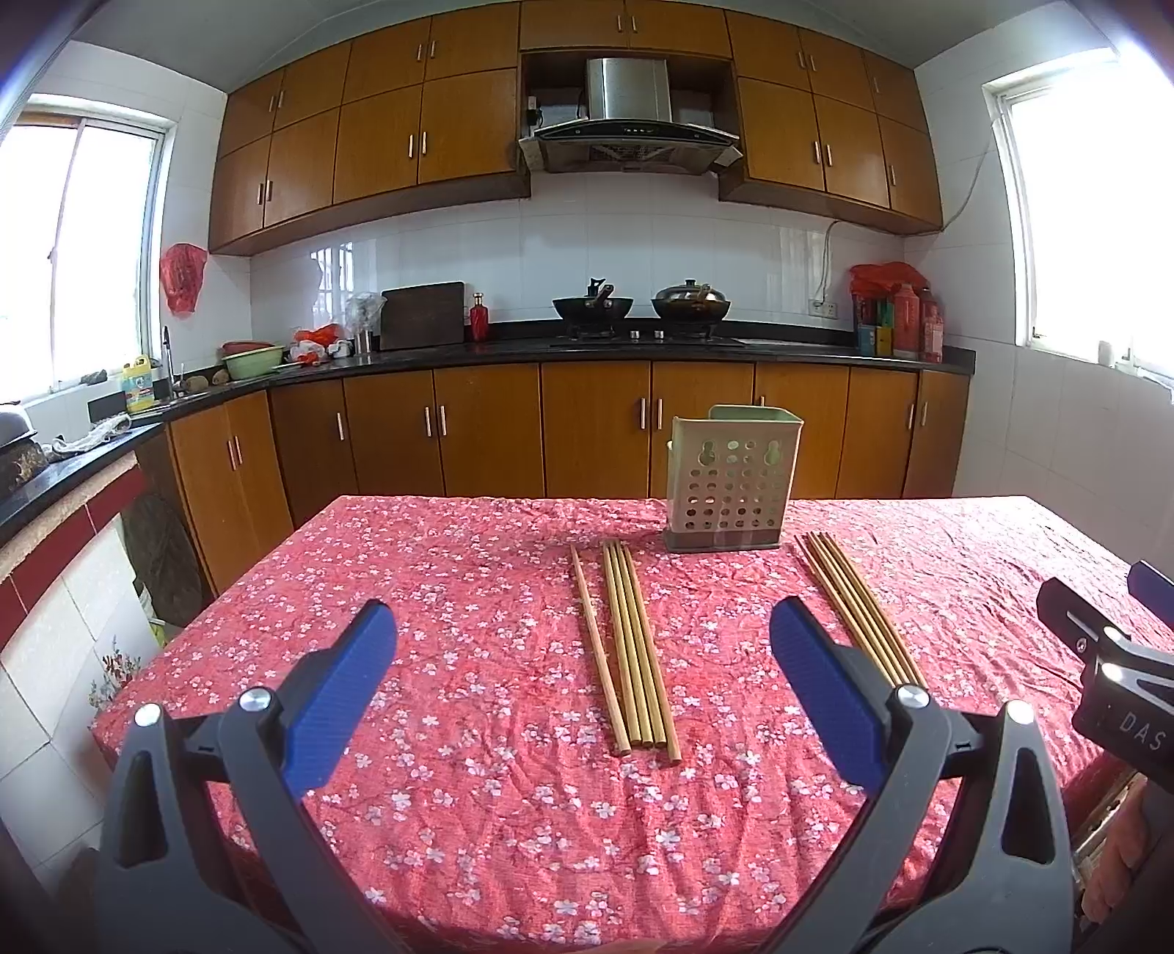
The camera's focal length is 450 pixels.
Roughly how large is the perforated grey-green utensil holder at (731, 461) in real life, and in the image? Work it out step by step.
Real size ≈ 15.4 cm
Edges: (730, 550), (736, 405)
Size in the image = √((736 - 730)² + (550 - 405)²) = 145 px
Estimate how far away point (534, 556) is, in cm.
45.8
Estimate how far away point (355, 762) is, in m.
0.206
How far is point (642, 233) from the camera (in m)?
1.832
